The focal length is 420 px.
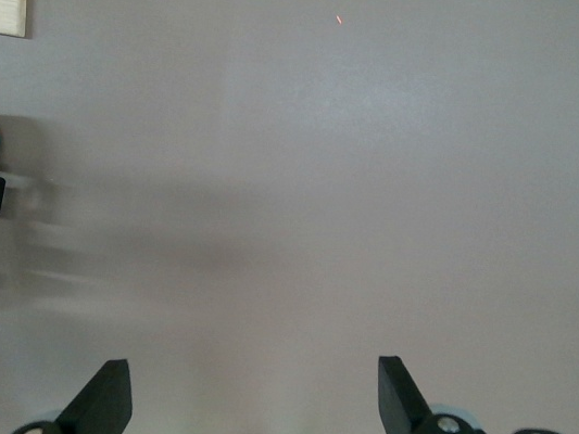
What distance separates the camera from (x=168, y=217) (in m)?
0.61

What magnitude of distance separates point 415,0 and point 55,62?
49.3cm

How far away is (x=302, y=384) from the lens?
0.66 m

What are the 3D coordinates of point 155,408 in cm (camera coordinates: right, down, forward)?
(-21.3, 30.6, 66.7)

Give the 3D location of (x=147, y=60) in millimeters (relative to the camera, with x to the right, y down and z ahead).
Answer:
(-194, -214, 564)

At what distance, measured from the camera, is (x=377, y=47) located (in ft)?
1.86

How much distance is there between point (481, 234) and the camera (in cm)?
62.0

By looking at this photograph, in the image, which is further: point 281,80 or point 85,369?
point 85,369

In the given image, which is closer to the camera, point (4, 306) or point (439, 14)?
point (439, 14)

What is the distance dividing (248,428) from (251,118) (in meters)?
0.49

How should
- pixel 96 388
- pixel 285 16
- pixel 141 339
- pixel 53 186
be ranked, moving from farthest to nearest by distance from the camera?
1. pixel 141 339
2. pixel 53 186
3. pixel 285 16
4. pixel 96 388

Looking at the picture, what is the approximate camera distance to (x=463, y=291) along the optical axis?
25.08 inches

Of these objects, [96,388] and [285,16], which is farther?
[285,16]

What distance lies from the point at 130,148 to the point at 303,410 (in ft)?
1.58

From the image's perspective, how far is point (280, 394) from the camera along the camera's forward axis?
666mm

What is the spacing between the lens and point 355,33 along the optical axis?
0.56 metres

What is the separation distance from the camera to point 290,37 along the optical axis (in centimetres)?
56.2

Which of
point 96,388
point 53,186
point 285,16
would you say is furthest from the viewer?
point 53,186

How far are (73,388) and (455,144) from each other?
2.268 ft

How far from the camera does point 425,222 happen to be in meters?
0.61

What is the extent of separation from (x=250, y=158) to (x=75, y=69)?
0.879ft

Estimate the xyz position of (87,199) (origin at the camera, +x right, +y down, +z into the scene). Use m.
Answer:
(-0.292, -0.026, 0.600)

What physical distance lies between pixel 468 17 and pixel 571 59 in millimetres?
155
